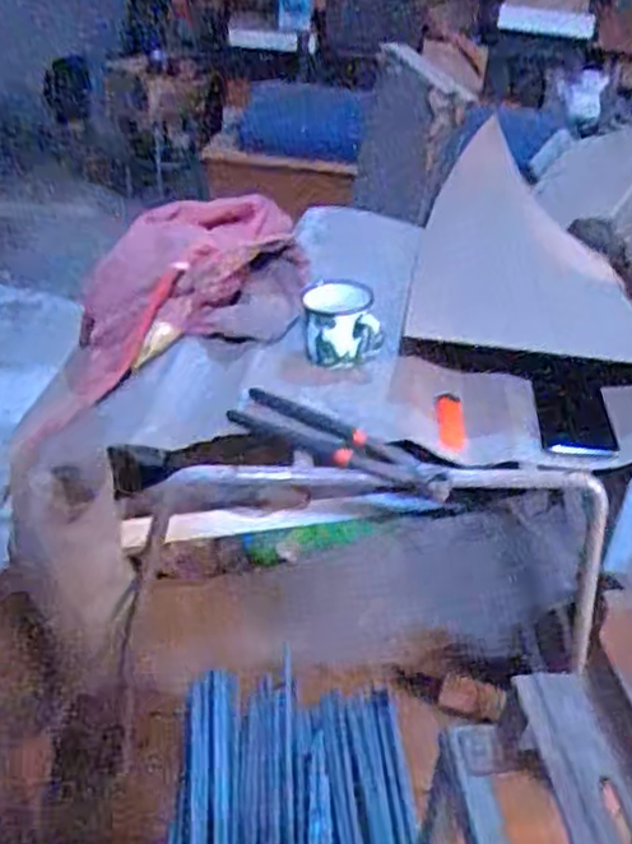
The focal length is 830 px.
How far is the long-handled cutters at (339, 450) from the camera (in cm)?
78.0
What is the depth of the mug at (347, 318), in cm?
87.9
